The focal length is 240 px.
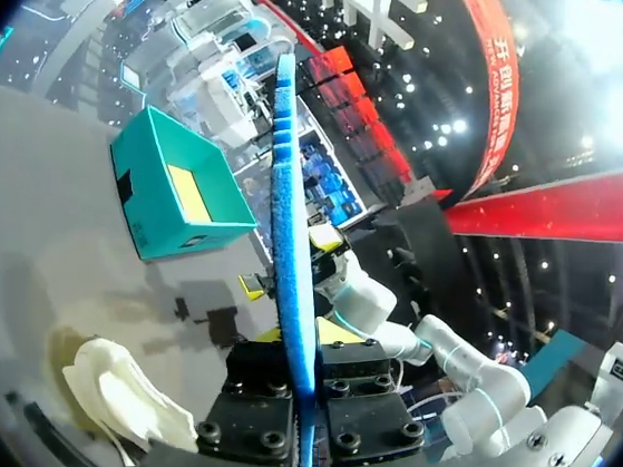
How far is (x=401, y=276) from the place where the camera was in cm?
246.7

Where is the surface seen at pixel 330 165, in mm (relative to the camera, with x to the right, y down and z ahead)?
(535, -1950, 6567)

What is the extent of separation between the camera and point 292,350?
0.214ft

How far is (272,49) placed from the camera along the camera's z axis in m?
4.44

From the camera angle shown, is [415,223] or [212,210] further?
[415,223]

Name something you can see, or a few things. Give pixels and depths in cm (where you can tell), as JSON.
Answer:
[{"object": "insole", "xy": [285, 190], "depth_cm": 6.1}, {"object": "shoe", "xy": [114, 397]}]

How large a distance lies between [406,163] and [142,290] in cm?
707.7

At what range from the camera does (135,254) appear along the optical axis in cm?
35.5

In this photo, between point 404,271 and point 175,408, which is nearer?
point 175,408

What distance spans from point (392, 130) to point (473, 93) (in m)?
2.95

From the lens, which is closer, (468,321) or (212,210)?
(212,210)

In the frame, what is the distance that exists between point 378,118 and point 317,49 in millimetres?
3025

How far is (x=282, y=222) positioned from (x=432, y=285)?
282.8 cm

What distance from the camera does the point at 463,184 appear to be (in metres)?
5.00

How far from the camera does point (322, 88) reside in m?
6.13

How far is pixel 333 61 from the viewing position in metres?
5.91

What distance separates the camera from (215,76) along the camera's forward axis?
13.029ft

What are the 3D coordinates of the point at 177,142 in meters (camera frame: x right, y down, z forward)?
(-0.366, -0.248, 0.534)
